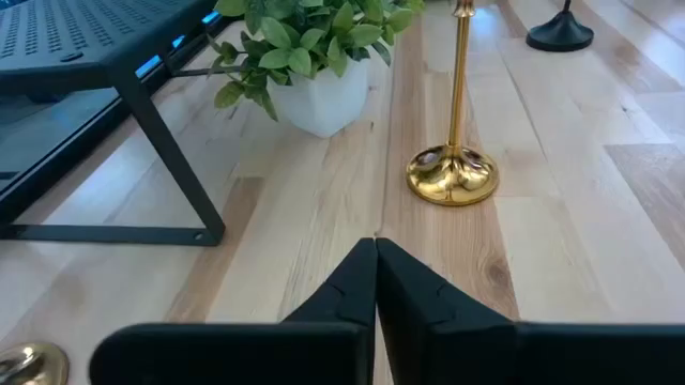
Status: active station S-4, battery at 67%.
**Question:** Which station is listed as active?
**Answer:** The active station is S-4.

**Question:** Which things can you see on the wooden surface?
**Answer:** I can see a leafy plant in a white pot, a gold stand with a round base, a black round base, a dark metal rack and part of another shiny gold base.

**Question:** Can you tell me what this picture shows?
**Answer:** It shows a black gripper over a pale wooden surface with a potted green plant, metal stands and a dark metal rack on it.

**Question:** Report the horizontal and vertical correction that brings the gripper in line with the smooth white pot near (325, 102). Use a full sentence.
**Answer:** To center the smooth white pot near (325, 102) on the tool axis, the gripper moves 2.8 cm left and 2.9 cm up.

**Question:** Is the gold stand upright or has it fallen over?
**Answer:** The gold stand is upright on its round base.

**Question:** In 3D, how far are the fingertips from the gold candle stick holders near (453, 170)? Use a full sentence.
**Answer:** Distance from the claw tips to the gold candle stick holders near (453, 170) is estimated at 16.5 cm.

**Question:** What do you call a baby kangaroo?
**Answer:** A joey

